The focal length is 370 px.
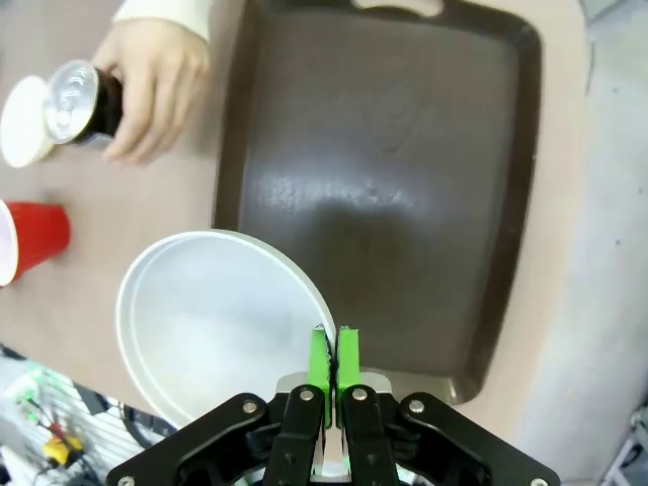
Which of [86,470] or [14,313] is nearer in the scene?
[14,313]

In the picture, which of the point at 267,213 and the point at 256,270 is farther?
the point at 267,213

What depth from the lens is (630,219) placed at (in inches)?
43.26

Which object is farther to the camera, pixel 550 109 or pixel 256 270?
pixel 550 109

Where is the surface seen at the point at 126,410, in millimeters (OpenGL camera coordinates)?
(-392, -307, -588)

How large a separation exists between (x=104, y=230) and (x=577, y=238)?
141.9cm

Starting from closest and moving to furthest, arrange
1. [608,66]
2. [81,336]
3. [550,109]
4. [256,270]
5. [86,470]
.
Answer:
1. [256,270]
2. [550,109]
3. [81,336]
4. [86,470]
5. [608,66]

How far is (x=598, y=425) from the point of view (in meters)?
1.26

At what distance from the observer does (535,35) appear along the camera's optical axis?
268mm

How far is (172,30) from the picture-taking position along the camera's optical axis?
0.21 metres

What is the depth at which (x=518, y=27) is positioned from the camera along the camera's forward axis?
0.892 feet

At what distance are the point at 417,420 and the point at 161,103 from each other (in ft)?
0.80

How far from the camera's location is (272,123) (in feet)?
1.08

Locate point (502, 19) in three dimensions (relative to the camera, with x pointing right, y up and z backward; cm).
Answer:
(16.5, 22.0, -27.2)

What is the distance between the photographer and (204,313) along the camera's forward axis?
0.18 m

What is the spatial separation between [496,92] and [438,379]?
29.2cm

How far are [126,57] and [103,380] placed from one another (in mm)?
427

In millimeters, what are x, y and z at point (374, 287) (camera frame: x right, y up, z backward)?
(43, -34, -348)

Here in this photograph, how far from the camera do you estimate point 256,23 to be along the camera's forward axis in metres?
0.30

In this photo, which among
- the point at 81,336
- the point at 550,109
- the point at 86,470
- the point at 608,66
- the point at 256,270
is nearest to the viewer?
the point at 256,270

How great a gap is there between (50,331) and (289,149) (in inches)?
17.59

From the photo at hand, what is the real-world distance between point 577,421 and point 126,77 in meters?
1.89

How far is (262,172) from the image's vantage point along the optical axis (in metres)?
0.34
